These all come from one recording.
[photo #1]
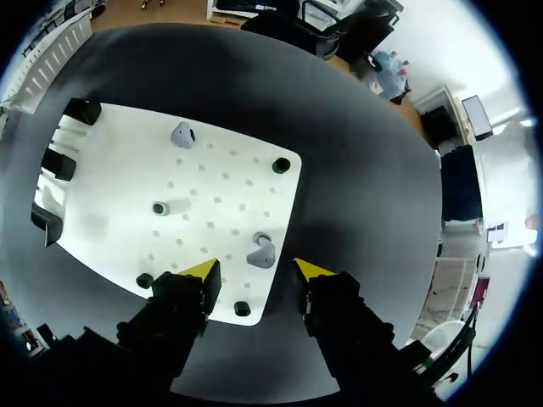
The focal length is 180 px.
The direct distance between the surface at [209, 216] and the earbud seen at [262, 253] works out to 51 mm.
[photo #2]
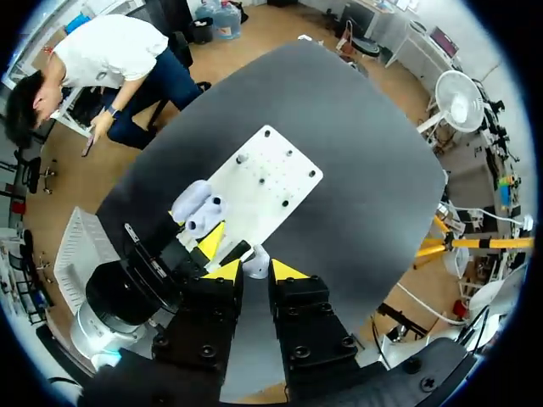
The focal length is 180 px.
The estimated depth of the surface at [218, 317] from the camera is 64 mm.
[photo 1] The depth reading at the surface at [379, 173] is 192 mm.
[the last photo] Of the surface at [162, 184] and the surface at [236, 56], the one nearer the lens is the surface at [162, 184].
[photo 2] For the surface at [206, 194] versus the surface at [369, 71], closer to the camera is the surface at [206, 194].
